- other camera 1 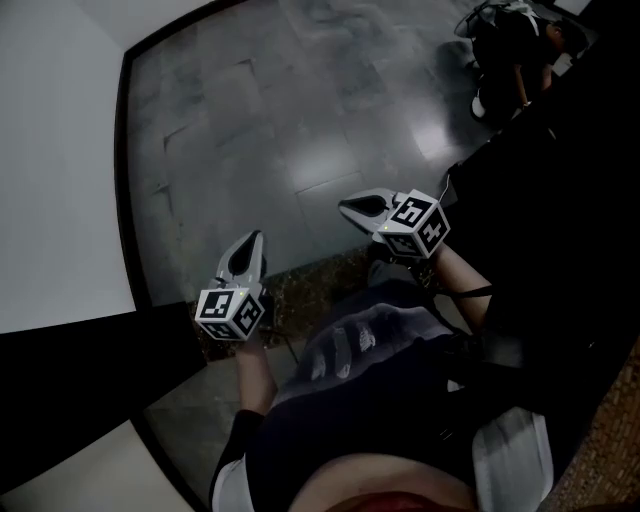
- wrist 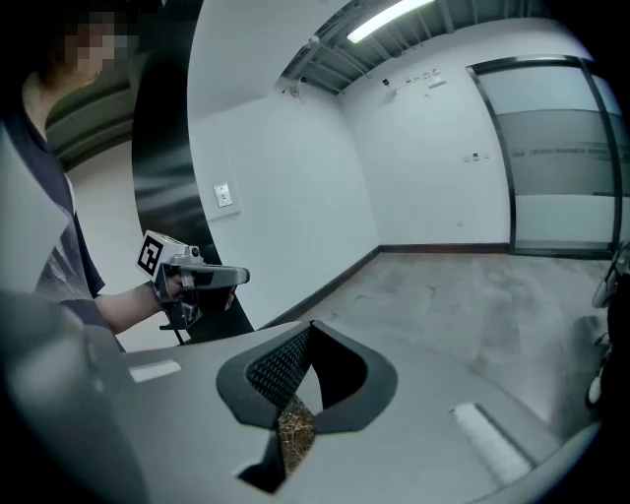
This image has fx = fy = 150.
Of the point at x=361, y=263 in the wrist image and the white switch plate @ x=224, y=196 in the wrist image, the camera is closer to the white switch plate @ x=224, y=196 in the wrist image.
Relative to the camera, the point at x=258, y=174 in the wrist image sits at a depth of 1.40 metres.
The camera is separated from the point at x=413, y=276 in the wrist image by 1.68 metres.
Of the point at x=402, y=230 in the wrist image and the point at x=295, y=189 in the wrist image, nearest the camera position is the point at x=295, y=189 in the wrist image.
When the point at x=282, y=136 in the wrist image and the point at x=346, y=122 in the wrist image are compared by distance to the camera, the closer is the point at x=282, y=136 in the wrist image.
